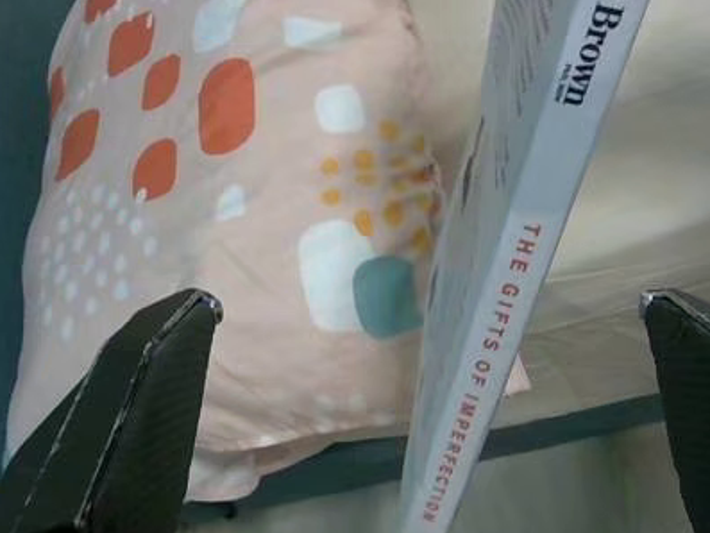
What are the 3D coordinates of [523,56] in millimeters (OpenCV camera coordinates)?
(36, -46, 154)

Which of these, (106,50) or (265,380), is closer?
(265,380)

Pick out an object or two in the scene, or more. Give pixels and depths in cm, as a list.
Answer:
- white paperback book (546,149): 13.1 cm

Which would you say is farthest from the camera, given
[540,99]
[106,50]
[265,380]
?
[106,50]

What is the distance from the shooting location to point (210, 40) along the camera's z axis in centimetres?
54.9

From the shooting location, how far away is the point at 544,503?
838 mm

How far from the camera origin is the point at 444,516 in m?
0.241

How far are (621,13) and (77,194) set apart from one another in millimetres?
531

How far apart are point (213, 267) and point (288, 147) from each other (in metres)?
0.094

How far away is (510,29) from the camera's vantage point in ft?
0.592

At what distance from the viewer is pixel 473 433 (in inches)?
7.84

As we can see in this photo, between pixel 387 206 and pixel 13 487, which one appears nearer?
pixel 13 487

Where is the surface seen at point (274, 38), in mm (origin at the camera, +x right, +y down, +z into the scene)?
(-58, -166, 520)

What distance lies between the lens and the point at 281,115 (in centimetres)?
49.2

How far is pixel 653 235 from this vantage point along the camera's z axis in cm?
44.7

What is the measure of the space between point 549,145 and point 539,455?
0.789 metres

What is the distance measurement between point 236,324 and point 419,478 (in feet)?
0.760

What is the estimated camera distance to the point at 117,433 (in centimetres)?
7.6
